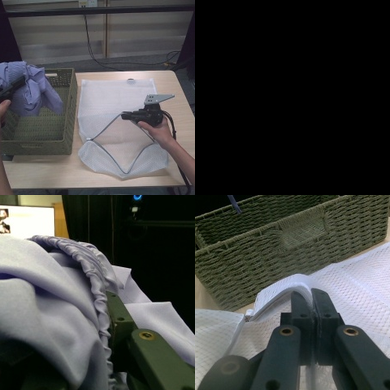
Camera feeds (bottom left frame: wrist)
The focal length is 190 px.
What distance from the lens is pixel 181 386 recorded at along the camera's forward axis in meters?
0.05

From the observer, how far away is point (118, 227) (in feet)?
5.17

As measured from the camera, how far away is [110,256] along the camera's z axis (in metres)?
1.70

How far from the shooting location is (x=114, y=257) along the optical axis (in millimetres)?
1647

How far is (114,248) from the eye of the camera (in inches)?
63.83

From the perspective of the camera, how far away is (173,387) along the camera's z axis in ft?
0.17

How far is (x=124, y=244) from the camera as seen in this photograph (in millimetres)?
1665
